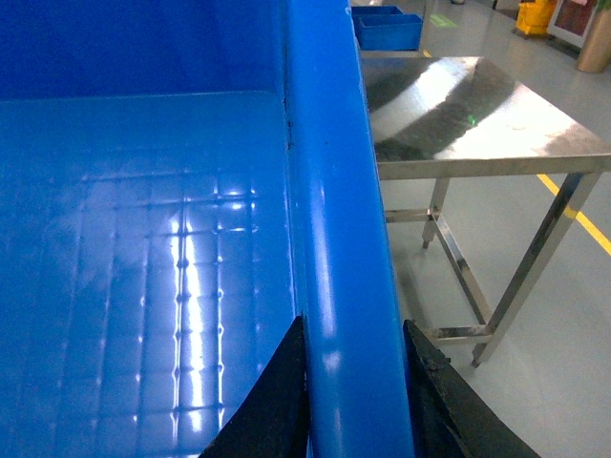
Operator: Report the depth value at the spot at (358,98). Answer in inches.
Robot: 3.4 inches.
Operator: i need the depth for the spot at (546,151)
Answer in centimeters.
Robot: 76.4 centimeters.
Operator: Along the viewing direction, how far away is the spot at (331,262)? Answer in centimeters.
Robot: 7.6 centimeters.
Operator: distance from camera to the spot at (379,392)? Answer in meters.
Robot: 0.069 meters.
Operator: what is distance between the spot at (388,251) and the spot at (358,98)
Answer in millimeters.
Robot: 36 millimeters.
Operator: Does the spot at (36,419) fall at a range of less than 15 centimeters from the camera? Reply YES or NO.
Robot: NO.
